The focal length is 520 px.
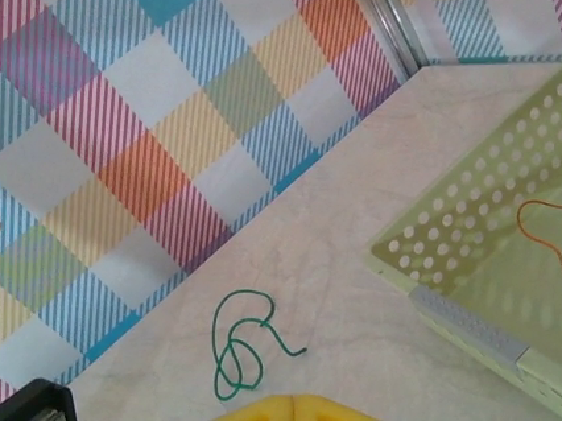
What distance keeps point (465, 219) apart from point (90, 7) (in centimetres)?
48.3

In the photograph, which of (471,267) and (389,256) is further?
(471,267)

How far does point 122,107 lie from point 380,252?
41.9 cm

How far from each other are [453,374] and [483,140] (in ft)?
0.541

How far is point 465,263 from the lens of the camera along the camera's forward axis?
387 millimetres

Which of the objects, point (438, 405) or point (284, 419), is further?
point (438, 405)

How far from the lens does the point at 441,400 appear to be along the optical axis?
0.327 m

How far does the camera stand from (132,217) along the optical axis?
676 millimetres

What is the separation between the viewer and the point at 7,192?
60.6 centimetres

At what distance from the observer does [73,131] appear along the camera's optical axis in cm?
62.3

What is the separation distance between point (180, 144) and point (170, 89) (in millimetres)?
71

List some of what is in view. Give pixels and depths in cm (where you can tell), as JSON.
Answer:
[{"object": "yellow-green basket", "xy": [463, 226], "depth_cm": 38.0}, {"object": "green cable", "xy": [239, 345]}]

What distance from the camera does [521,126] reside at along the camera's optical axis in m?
0.381

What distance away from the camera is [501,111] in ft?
1.780

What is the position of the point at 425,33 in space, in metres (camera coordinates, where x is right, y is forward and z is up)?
(0.206, 0.744, 0.252)

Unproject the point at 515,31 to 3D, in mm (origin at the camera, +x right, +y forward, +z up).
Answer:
(277, 614, 212)

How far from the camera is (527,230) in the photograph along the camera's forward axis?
0.392 meters
